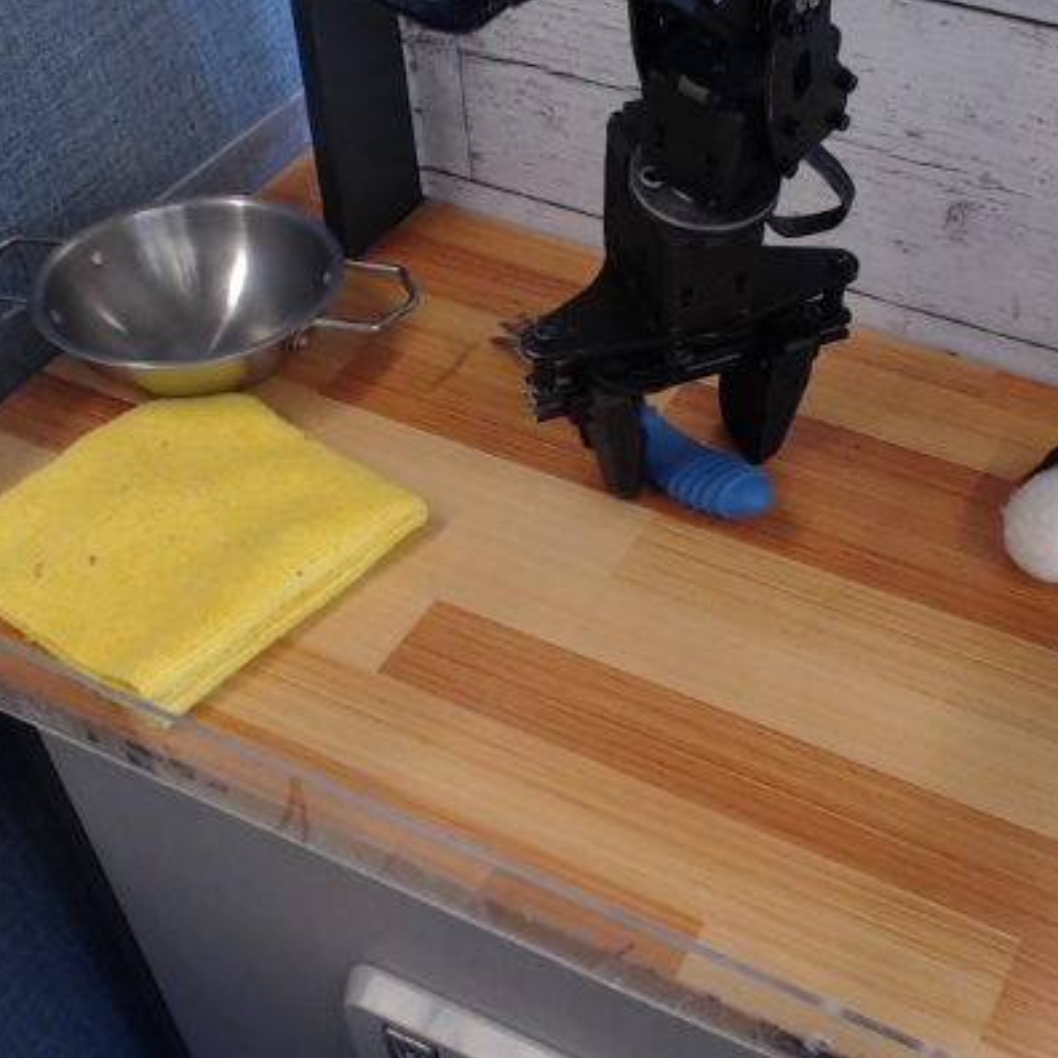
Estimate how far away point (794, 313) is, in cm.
47.7
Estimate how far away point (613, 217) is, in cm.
46.0
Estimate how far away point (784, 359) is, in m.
0.48
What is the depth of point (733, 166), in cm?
40.5
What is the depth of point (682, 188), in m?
0.42
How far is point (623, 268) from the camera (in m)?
0.46
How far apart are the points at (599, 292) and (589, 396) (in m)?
0.03
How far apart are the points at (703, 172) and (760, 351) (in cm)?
8.2
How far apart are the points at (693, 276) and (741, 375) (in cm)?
6.9
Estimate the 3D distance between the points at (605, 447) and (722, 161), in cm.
10.0
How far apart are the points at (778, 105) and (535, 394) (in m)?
0.12
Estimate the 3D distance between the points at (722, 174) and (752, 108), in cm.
2.0
